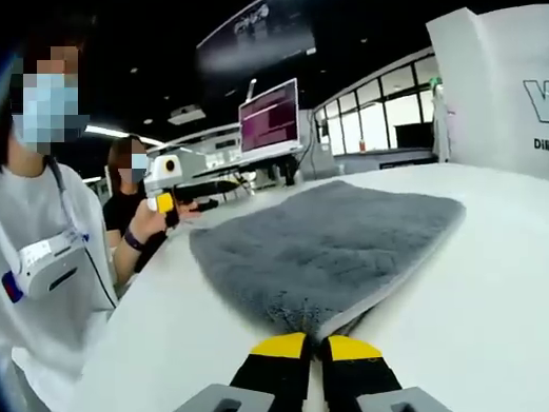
The photo places the point at (425, 111) at a depth of 2895 millimetres.
The photo places the point at (379, 271) at a depth of 148 millimetres.
The photo places the point at (176, 368) at a depth of 111 millimetres.
The photo places the point at (211, 242) at a depth of 318 millimetres.
The photo places the point at (180, 279) at a depth of 244 millimetres.
The photo places the point at (249, 142) at a depth of 896 millimetres.
